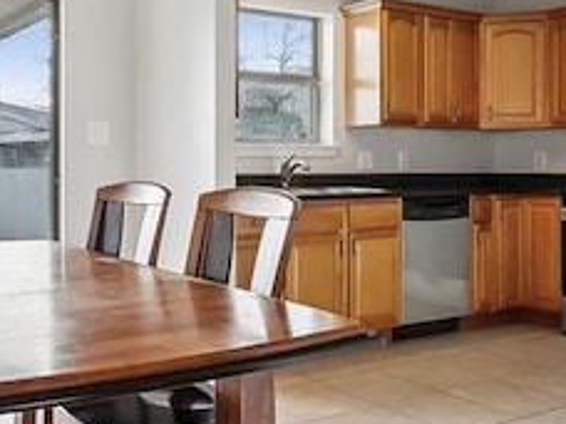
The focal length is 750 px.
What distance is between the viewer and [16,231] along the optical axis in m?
3.84

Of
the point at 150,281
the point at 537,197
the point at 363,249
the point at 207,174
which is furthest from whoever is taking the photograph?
the point at 537,197

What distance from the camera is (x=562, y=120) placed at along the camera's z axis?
5.45m

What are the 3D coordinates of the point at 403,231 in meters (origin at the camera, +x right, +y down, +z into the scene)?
(0.67, 0.11, 4.70)

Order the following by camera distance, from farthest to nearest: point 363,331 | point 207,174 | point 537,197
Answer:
point 537,197, point 207,174, point 363,331

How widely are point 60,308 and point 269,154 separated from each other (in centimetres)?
339

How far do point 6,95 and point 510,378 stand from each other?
2.96 metres

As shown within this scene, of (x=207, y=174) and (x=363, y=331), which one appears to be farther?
(x=207, y=174)

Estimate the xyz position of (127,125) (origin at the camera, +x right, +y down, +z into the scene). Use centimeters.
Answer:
(-88, -49, 409)

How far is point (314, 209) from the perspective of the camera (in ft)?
13.7

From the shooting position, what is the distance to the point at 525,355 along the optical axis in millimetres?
4588

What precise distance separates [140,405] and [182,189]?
80.3 inches

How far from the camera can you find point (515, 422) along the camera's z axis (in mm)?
3419

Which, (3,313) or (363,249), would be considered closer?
(3,313)

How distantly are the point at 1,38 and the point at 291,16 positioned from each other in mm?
2017

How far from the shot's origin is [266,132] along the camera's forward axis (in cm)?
494

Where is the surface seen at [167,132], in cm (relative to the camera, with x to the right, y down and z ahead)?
(-62, -42, 388)

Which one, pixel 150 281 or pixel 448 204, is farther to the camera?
pixel 448 204

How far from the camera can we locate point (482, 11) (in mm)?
5995

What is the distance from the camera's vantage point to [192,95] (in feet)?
12.1

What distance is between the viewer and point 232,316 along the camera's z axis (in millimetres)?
1532

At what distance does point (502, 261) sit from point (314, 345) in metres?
4.19

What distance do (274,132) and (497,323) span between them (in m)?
1.98
